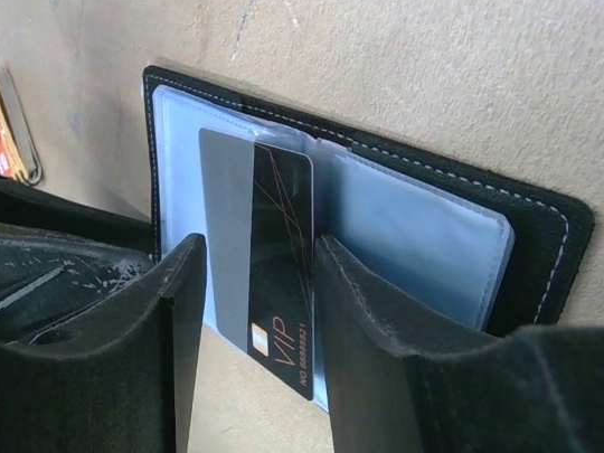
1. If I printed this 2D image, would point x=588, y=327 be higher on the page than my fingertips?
no
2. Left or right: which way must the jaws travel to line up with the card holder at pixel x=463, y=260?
right
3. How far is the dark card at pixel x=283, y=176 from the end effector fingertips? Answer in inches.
0.9in
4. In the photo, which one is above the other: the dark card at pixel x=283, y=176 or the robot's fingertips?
the dark card at pixel x=283, y=176
